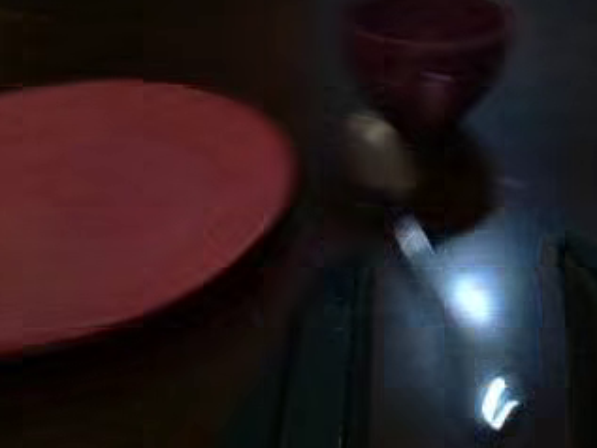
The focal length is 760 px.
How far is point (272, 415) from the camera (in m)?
0.074
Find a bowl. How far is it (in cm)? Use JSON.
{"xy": [445, 74], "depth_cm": 38.5}
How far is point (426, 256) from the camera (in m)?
0.315
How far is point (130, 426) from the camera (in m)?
0.236
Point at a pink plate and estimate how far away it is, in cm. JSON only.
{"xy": [14, 223], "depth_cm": 32.5}
